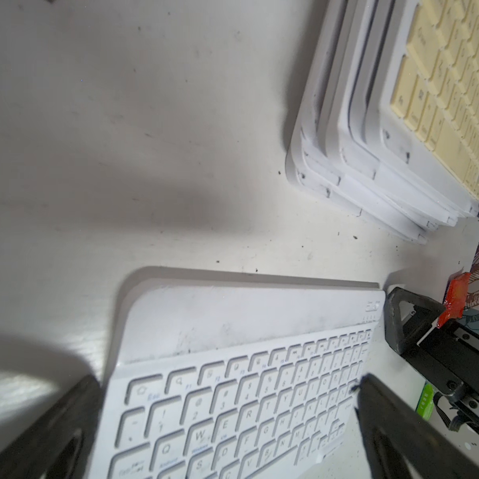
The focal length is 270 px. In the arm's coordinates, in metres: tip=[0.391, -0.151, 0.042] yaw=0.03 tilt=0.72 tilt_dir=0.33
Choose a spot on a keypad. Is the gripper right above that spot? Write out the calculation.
Keypad: at (239, 374)
Where the gripper would land: (189, 349)
Error right in the image ≈ 0.027 m
Error up in the image ≈ -0.027 m
Image right, in the arm's axes = (cos(yaw), sin(yaw)) = (cos(0.03), sin(0.03)) = (1.000, 0.030)
Image up, in the arm's axes = (-sin(yaw), cos(yaw)) = (-0.030, 1.000)
Move = error right · image right + error up · image up = 0.027 · (1.000, 0.030) + (-0.027) · (-0.030, 1.000) = (0.028, -0.026) m
New position = tip + move = (0.391, -0.151) + (0.028, -0.026) = (0.419, -0.177) m
Distance to move = √(0.028² + (-0.026)²) = 0.038 m
Lined up (within 0.02 m)? 0.038 ≥ 0.02, so no
